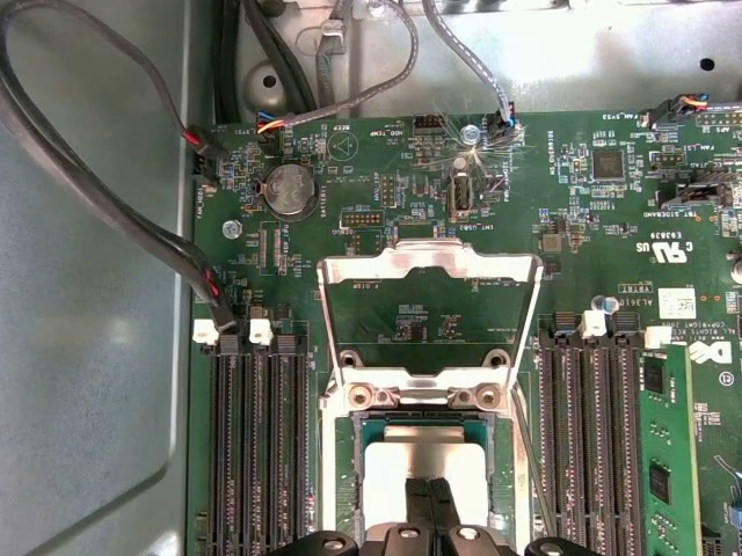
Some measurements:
[INFO] estimated width of the round coin battery (cm): 2
[INFO] the green board range from camera (cm): 18
[INFO] the round coin battery depth (cm): 18
